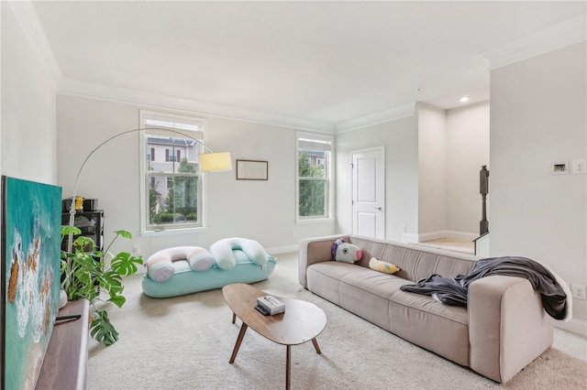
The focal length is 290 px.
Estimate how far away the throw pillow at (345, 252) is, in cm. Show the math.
Opposite edges: (331, 252), (362, 252)
Real size ≈ 36.4 cm
Size in pixels = 362 − 331 = 31 px
Distance = focal length × real size / size in pixels = 290 × 36.4 / 31 = 340.5 cm
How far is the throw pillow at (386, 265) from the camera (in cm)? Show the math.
Opposite edges: (369, 260), (399, 270)
Real size ≈ 32.6 cm
Size in pixels = √((399 − 369)² + (270 − 260)²) = 32 px
Distance = focal length × real size / size in pixels = 290 × 32.6 / 32 = 295.4 cm
